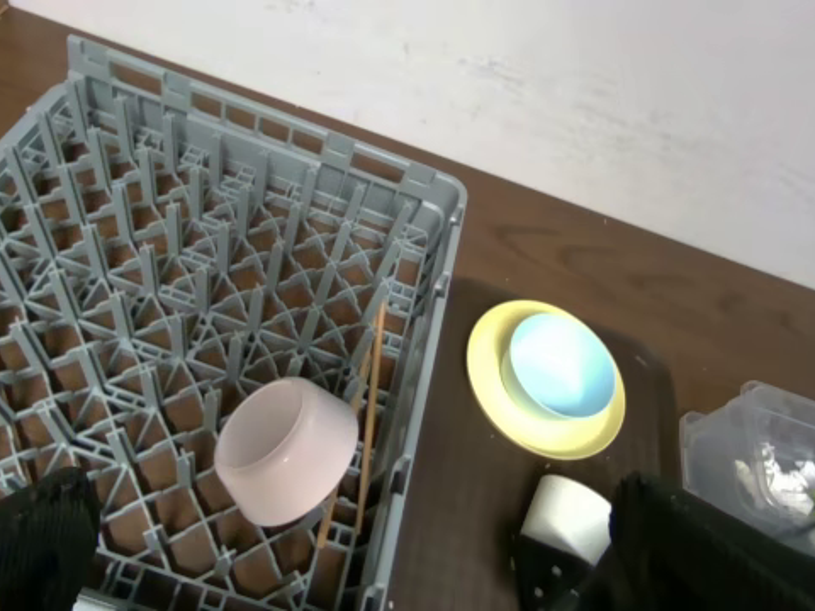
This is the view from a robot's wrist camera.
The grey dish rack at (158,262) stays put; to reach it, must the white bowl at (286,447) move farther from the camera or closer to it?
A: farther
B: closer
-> A
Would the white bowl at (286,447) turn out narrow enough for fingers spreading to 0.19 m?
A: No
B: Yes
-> B
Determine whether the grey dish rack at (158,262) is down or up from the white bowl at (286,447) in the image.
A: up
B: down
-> A
